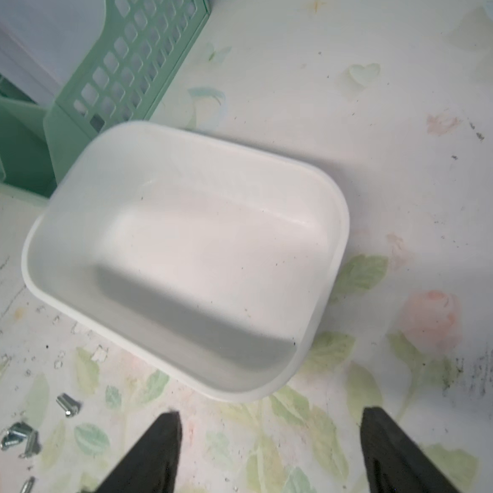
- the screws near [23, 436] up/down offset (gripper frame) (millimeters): down: 153
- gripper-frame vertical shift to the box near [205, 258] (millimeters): down: 38
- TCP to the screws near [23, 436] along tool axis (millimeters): 92
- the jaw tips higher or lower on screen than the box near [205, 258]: lower
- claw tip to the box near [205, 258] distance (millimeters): 197
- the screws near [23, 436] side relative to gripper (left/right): left
